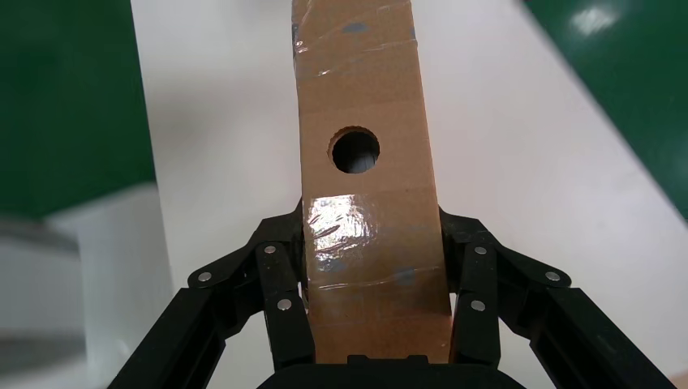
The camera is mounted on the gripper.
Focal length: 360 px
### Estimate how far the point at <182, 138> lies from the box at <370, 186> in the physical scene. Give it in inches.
~18.0in.

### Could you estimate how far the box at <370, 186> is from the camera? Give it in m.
~0.134m.

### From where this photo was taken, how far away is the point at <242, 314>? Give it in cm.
~11.7cm.

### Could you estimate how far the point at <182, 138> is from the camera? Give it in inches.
~20.1in.

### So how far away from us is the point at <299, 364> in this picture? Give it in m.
~0.078m.

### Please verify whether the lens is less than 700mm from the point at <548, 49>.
Yep.

